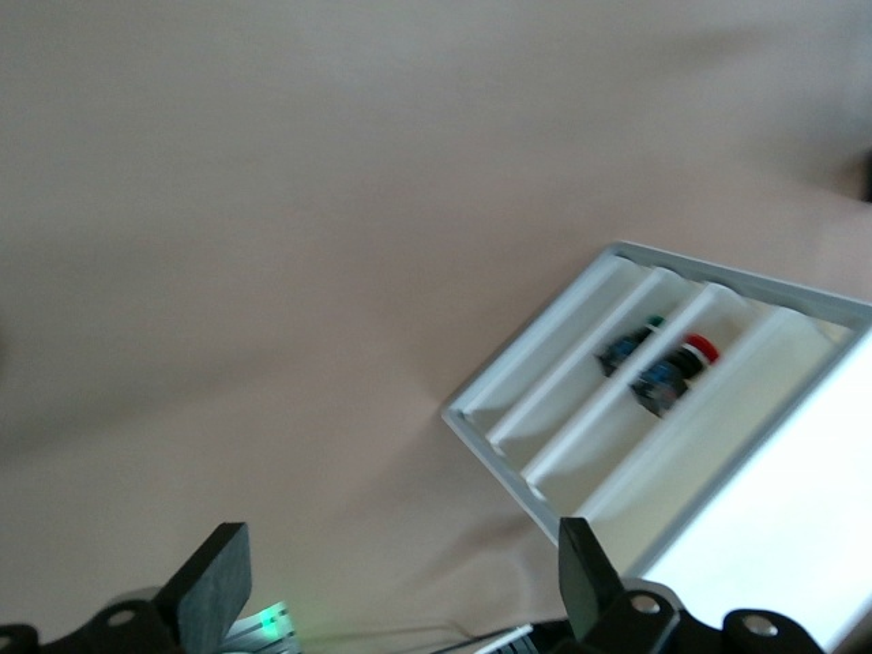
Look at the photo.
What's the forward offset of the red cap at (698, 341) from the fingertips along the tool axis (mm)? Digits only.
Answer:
307
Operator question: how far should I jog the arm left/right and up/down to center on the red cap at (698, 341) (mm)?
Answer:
right by 239 and up by 28
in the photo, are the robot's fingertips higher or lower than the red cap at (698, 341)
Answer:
lower
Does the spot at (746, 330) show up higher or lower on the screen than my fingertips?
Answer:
higher
